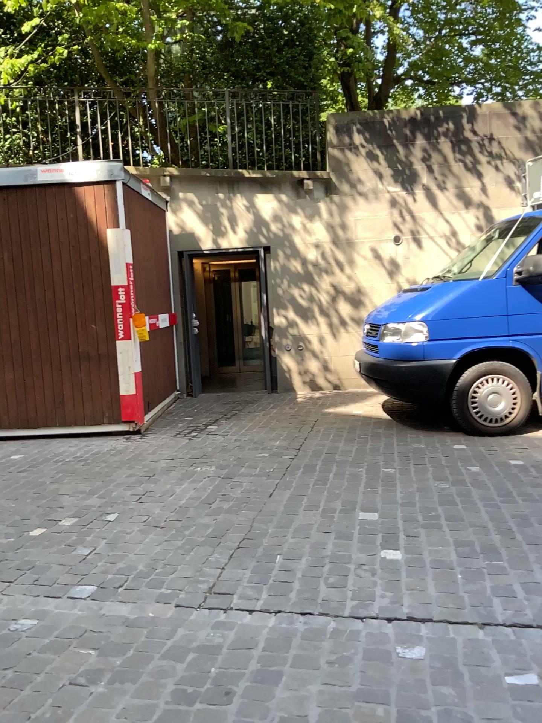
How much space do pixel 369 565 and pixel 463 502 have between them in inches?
37.5

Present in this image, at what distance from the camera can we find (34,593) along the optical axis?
2.56 meters

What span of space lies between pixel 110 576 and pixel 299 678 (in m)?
1.16

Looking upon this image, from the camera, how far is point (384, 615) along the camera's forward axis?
223 centimetres

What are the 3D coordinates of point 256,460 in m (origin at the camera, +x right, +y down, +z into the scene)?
(-0.11, 0.75, 4.44)

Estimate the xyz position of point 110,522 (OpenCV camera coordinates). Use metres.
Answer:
(-0.90, 0.91, 3.33)

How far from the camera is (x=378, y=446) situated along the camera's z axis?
466 centimetres

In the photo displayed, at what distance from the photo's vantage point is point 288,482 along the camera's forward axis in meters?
3.89

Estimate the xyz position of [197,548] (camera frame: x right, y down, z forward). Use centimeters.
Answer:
(-37, 92, 294)

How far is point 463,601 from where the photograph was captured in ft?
7.60

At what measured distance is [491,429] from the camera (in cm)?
492

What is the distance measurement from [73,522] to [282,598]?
151 centimetres

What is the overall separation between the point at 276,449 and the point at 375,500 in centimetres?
137

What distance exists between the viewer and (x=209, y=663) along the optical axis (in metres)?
1.95

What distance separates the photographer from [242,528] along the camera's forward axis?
3.16 meters

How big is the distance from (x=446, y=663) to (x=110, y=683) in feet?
3.47

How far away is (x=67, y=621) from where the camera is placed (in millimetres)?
2291
